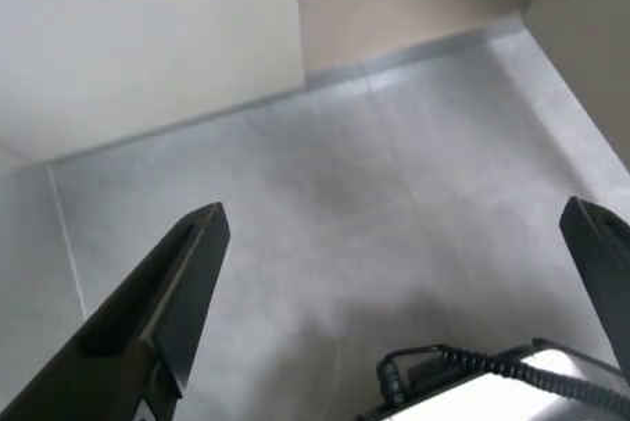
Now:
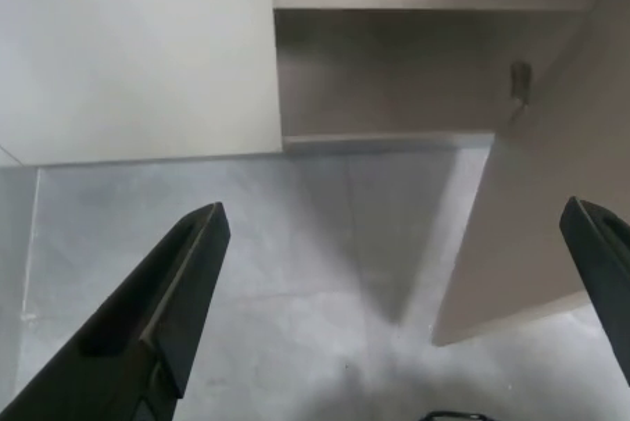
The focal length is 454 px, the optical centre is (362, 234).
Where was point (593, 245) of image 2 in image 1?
on the gripper
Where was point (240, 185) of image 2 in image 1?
[262, 134]
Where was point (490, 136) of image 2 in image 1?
[517, 18]
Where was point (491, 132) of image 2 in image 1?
[518, 12]
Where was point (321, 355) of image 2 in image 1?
[392, 289]
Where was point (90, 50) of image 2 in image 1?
[90, 5]
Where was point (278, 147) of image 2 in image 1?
[299, 83]
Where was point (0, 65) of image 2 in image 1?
out of view
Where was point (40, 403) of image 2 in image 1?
on the gripper
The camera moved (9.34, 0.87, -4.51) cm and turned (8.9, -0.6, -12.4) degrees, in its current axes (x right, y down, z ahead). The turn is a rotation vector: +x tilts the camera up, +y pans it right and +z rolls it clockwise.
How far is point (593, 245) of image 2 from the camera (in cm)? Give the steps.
Same point in image 1: it moves with the camera, so can't triangulate
Estimated depth ≈ 11.6 cm
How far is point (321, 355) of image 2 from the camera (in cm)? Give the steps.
Same point in image 1: (392, 289)
Lens distortion: small
Without the rotation = (392, 289) rotated by (-8.9, 0.6, 12.4) degrees = (377, 368)
Disparity in x = 377 - 321 = 56 px
Pixels from centre = 377 - 362 = 15 px
Depth = (focal length · move right - pixels from centre · move ahead) / disparity = (454 · 9.34 - 15 · (-4.51)) / 56 = (4240.36 - (-67.65)) / 56 = 4308.01 / 56 = 76.9 cm
